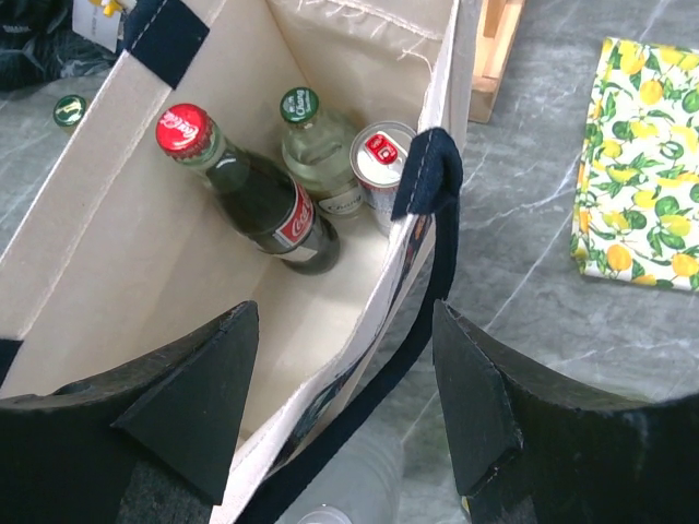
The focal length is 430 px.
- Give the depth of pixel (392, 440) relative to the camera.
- 38.1 centimetres or so.
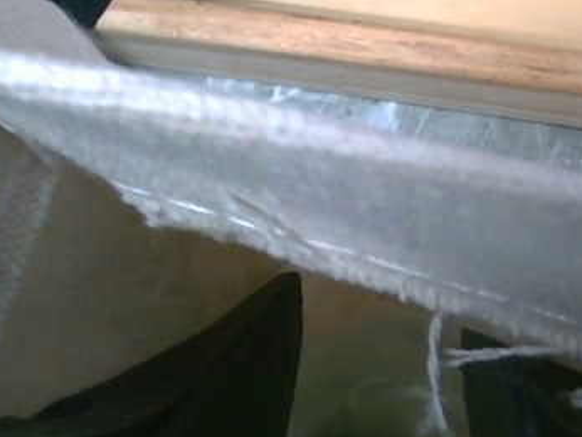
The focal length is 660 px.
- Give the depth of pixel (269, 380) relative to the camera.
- 12.1 centimetres or so.
